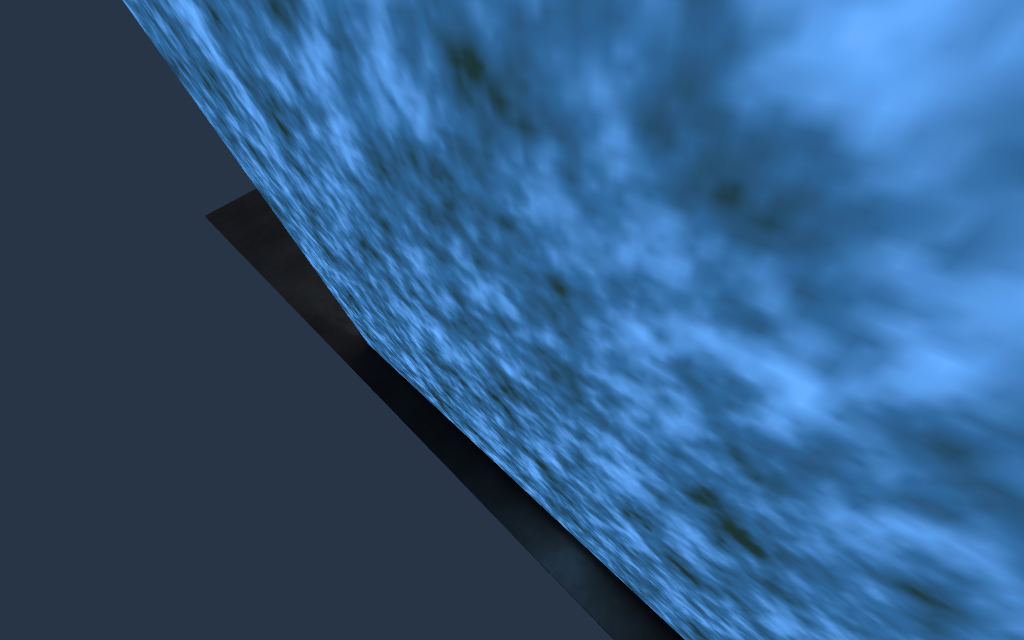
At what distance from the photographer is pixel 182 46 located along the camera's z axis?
1097mm

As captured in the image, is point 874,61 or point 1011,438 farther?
point 1011,438

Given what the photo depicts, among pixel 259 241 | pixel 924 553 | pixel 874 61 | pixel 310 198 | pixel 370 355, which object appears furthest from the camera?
pixel 259 241

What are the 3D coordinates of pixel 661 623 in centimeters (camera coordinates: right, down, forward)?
(58.4, 118.5, 154.6)

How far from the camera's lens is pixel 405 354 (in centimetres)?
182.6

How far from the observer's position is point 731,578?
76.7 centimetres

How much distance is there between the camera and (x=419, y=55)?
42.8 centimetres

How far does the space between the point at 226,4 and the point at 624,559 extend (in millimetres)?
1754

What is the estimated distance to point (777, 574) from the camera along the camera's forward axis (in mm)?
620

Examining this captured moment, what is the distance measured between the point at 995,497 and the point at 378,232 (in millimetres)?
986

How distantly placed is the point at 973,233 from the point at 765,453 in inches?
12.33

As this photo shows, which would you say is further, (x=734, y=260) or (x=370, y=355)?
(x=370, y=355)

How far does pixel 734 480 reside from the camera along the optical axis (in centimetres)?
53.2

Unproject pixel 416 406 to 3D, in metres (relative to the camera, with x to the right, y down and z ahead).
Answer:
(-0.558, 0.506, 2.314)

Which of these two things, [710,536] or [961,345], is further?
[710,536]

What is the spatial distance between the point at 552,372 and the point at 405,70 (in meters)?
0.52

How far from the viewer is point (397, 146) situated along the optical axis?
59.4 cm

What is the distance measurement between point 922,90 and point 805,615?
79.5cm

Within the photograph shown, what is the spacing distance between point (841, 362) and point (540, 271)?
1.085 feet

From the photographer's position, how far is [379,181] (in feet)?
2.39

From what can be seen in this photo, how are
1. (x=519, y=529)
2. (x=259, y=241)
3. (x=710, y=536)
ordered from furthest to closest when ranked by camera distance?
(x=259, y=241) > (x=519, y=529) > (x=710, y=536)

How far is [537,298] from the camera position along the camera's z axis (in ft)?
1.94

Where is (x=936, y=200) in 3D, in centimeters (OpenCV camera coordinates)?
(22.6, -6.4, 21.1)
